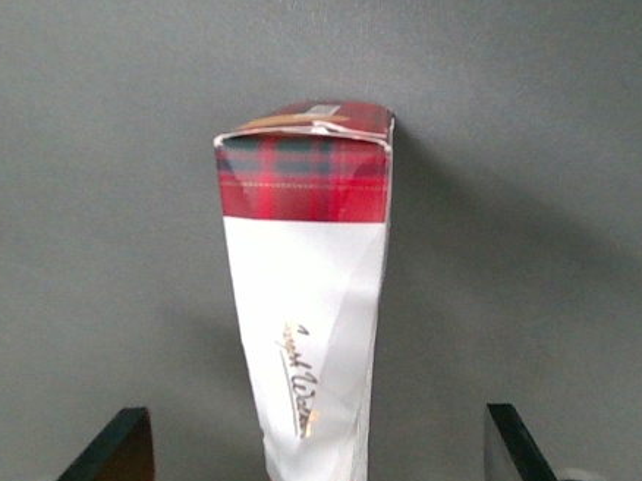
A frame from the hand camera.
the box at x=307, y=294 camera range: 132 millimetres.
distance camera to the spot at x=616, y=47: 208 millimetres.
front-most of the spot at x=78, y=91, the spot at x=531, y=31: The spot at x=531, y=31.
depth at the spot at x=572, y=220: 228 millimetres.
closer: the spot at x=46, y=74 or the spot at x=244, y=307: The spot at x=244, y=307.
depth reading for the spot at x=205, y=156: 244 millimetres.
